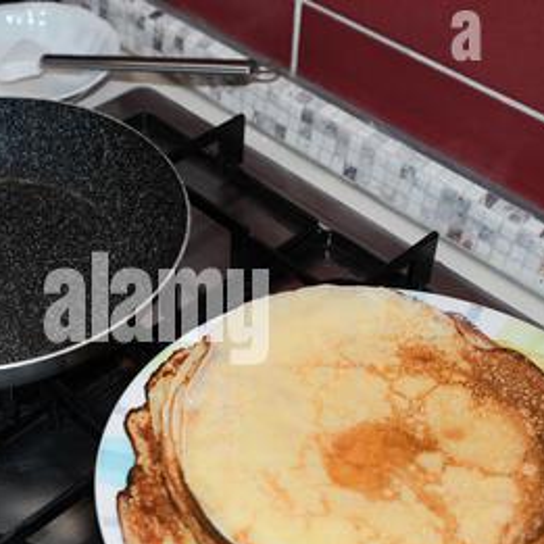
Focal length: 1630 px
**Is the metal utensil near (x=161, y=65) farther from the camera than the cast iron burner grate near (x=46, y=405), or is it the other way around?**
the metal utensil

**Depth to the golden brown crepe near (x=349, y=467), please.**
80.1 centimeters

